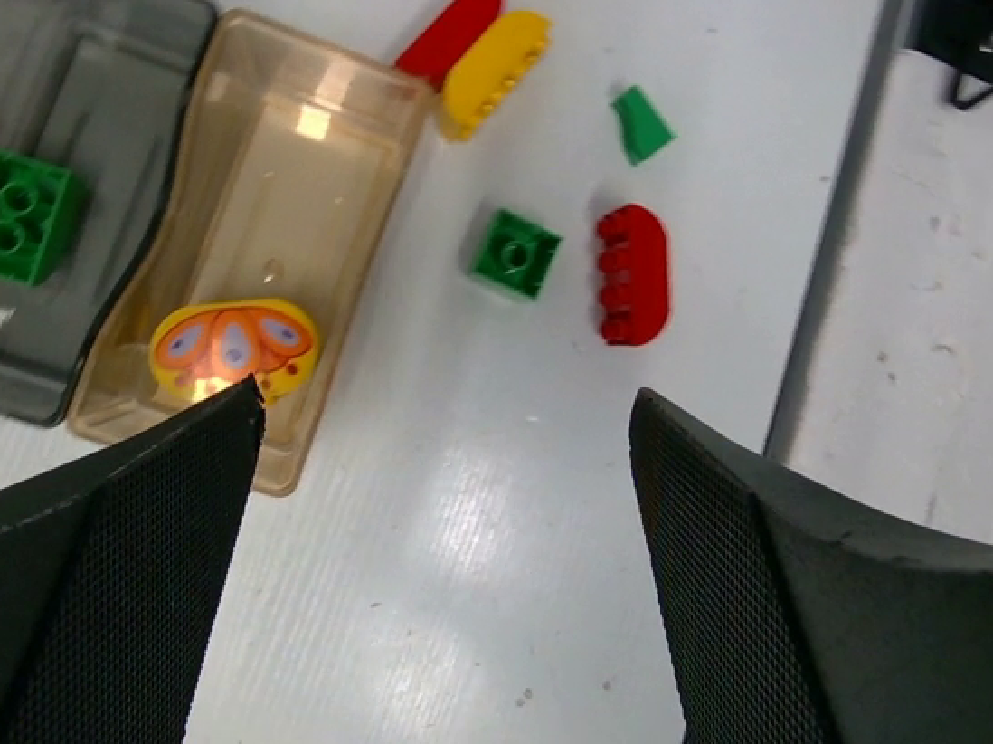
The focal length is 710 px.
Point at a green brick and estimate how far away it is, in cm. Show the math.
Location: (15, 216)
Edge pixels: (1, 277), (43, 162)
Size in pixels = sqrt((43 - 1)^2 + (277 - 162)^2) = 122 px
Actual size ≈ 4.8 cm
Depth = focal length * actual size / size in pixels = 710 * 4.8 / 122 = 27.9 cm
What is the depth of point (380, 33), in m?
0.327
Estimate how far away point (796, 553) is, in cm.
7.3
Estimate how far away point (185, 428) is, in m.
0.115
